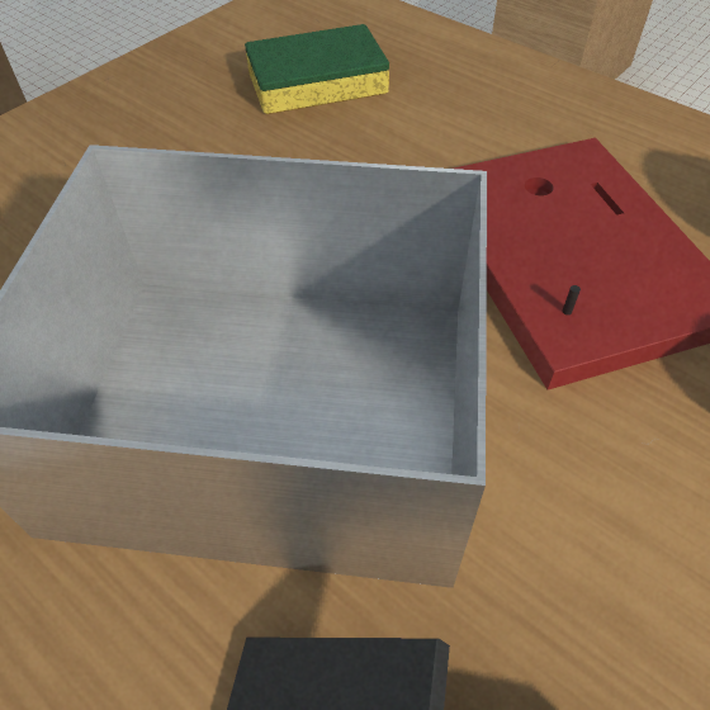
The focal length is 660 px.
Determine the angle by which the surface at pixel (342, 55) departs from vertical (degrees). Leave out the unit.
90

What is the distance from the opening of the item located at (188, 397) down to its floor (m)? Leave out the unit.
0.088

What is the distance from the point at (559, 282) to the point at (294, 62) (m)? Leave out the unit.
0.257

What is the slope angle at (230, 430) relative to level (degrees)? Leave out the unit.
0

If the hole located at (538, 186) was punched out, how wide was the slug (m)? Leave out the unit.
0.017

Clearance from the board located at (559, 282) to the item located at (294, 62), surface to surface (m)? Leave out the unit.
0.113

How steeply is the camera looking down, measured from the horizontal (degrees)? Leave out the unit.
52

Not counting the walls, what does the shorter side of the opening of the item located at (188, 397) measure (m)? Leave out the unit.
0.145

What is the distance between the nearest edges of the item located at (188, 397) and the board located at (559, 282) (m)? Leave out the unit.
0.019

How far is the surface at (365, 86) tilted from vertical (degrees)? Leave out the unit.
0

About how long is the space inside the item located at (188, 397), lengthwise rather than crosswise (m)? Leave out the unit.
0.174

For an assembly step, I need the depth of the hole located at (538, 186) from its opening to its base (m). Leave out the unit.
0.008

